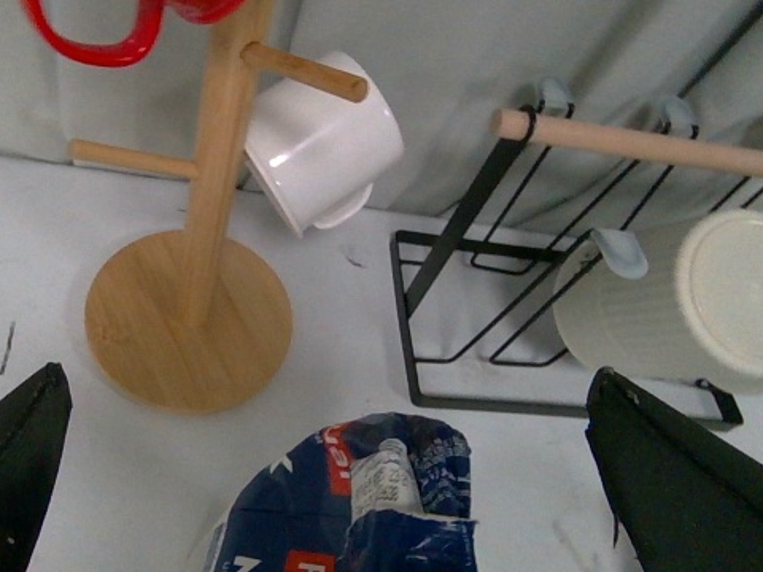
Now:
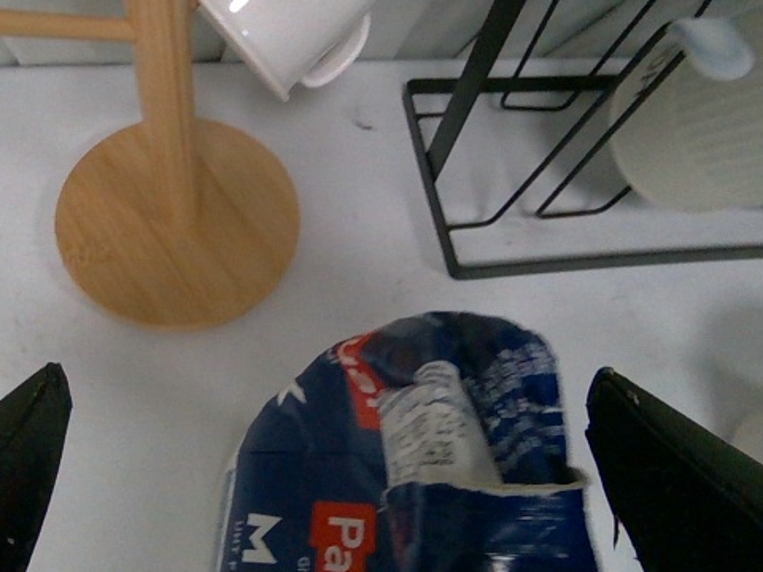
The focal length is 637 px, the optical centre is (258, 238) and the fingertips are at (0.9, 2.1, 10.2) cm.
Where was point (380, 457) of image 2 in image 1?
[346, 514]
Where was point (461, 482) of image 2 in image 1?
[401, 509]
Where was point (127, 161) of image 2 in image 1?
[155, 262]
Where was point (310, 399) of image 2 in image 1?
[296, 470]
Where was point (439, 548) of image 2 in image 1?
[382, 550]
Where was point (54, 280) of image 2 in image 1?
[76, 353]
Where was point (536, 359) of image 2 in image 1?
[457, 447]
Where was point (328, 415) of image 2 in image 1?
[308, 484]
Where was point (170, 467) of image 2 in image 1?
[152, 532]
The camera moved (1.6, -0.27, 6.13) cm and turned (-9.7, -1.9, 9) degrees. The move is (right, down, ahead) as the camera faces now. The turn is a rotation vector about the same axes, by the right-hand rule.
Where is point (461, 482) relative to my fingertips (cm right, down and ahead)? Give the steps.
Match in image 1: (401, 509)
Lens distortion: small
Without the rotation = (401, 509) rotated by (9.7, 1.9, -9) degrees = (446, 366)
Shift in y = 366 - 482 = -116 px
Pixels from centre = 366 - 238 = 128 px
Depth = (focal length · move down - pixels from centre · move ahead) / shift = (637 · (-0.27) - 128 · 6.13) / (-116) = (-171.99 - 784.64) / (-116) = -956.63 / (-116) = 8.2 cm
Right of the camera = (x - centre x) · depth / focal length = (461 - 258) · 8.2 / 637 = 2.6 cm
Down from the camera = (y - centre y) · depth / focal length = (482 - 238) · 8.2 / 637 = 3.1 cm
Offset = (right, down, depth) - fingertips = (2.6, 3.1, 8.2) - (0.9, 2.1, 10.2) = (1.7, 1.0, -2.0) cm
Is that point where the fingertips would close? yes
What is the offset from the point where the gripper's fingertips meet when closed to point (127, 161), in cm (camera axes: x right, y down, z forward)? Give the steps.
Match in image 1: (155, 262)
Lens distortion: small
Without the rotation = (155, 262) rotated by (9.7, 1.9, -9) degrees = (173, 169)
Shift in x = 173 - 127 = 46 px
Pixels from centre = 173 - 258 = -85 px
Depth = (focal length · move right - pixels from centre · move ahead) / shift = (637 · 1.6 - (-85) · 6.13) / 46 = (1019.2 - (-521.05)) / 46 = 1540.25 / 46 = 33.5 cm
Right of the camera = (x - centre x) · depth / focal length = (127 - 258) · 33.5 / 637 = -6.9 cm
Down from the camera = (y - centre y) · depth / focal length = (161 - 238) · 33.5 / 637 = -4.0 cm
Offset = (right, down, depth) - fingertips = (-6.9, -4.0, 33.5) - (0.9, 2.1, 10.2) = (-7.8, -6.1, 23.3) cm
Is that point where the fingertips would close? no
